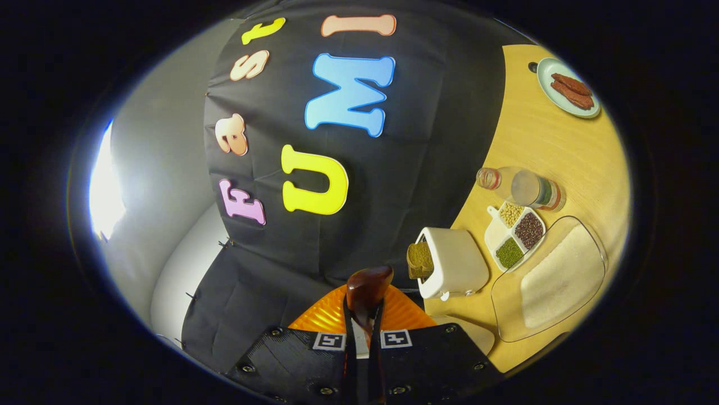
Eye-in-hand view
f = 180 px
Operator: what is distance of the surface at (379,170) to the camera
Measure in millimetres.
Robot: The surface at (379,170) sits about 646 mm away.
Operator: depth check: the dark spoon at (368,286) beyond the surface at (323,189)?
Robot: No.
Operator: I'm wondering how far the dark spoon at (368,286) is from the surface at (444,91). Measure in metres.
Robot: About 0.626 m.
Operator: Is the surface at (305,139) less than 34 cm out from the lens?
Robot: No.
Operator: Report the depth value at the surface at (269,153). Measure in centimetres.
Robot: Maybe 67.8 cm.
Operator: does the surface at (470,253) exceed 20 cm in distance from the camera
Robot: Yes.
